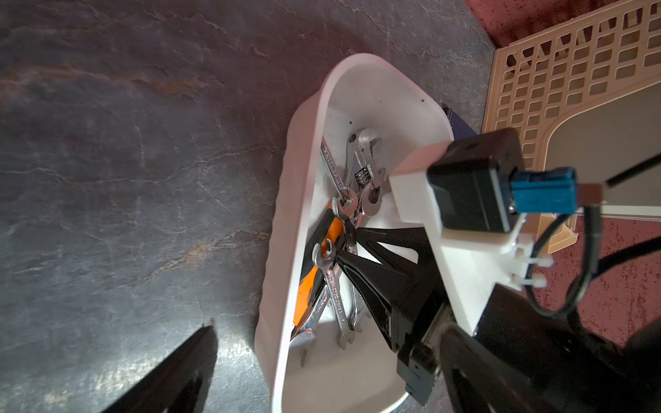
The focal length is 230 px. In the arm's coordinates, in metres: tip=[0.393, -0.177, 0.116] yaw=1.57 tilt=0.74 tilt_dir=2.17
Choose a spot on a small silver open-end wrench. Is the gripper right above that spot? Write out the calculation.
Small silver open-end wrench: at (324, 263)
Spot straight below the gripper: (282, 298)
Offset right in the image ≈ 0.063 m
Offset up in the image ≈ -0.006 m (as if seen from straight overhead; perspective puts the point's pixel above the landing spot)
Image right, in the arm's axes = (cos(yaw), sin(yaw)) = (cos(1.57), sin(1.57)) = (0.001, 1.000)
Image up, in the arm's axes = (-sin(yaw), cos(yaw)) = (-1.000, 0.001)
Move = offset right × image right + offset up × image up = 0.063 × (0.001, 1.000) + (-0.006) × (-1.000, 0.001) = (0.006, 0.063) m
New position = tip + move = (0.393, -0.177) + (0.006, 0.063) = (0.399, -0.114) m
Distance to move = √(0.006² + 0.063²) = 0.063 m
Lined up (within 0.02 m)? 0.063 ≥ 0.02, so no
